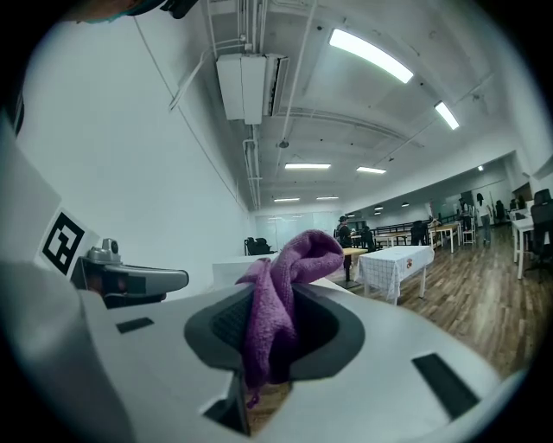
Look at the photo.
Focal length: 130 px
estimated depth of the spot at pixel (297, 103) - 1.881 m
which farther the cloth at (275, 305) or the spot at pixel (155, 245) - the spot at pixel (155, 245)
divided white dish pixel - can't see any divided white dish
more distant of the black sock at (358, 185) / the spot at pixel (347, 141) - no black sock in this image
